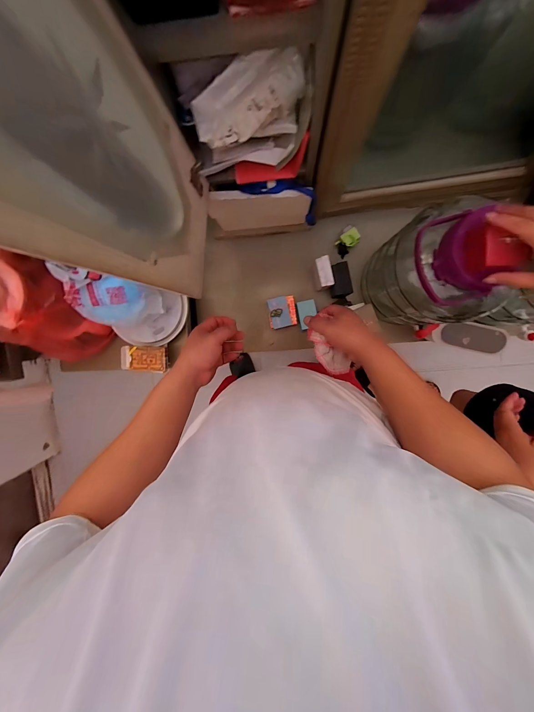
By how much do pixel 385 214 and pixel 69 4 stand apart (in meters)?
0.70

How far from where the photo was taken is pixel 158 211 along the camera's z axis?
33.6cm

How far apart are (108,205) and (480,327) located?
0.78 meters

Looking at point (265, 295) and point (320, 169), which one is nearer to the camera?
point (320, 169)

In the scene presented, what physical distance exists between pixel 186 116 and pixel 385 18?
0.28 metres

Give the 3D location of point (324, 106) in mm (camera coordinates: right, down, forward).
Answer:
(76, -331, 364)

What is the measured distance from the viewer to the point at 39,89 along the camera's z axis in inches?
6.88

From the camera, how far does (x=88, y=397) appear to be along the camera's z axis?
4.796 ft

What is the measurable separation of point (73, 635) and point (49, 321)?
0.56 m

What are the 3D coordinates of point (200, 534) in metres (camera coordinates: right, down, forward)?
(-0.044, 0.118, 0.181)

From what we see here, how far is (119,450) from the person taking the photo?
36.4 centimetres

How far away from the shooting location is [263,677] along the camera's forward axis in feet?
0.41

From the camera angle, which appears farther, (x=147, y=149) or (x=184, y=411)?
(x=184, y=411)

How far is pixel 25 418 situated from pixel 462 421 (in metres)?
1.51

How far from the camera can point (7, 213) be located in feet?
0.54

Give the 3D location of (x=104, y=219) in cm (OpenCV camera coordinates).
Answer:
(-14.2, -11.9, 24.0)

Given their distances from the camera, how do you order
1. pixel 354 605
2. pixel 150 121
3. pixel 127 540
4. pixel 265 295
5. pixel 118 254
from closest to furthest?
pixel 354 605, pixel 127 540, pixel 118 254, pixel 150 121, pixel 265 295

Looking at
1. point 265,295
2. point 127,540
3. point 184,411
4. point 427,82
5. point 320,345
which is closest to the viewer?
point 127,540

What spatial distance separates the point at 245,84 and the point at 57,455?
1758 millimetres

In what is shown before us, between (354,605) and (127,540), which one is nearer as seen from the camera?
(354,605)

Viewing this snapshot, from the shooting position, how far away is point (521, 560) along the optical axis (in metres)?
0.16

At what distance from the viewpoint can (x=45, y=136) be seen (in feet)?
0.59

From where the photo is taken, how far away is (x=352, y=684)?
117 millimetres
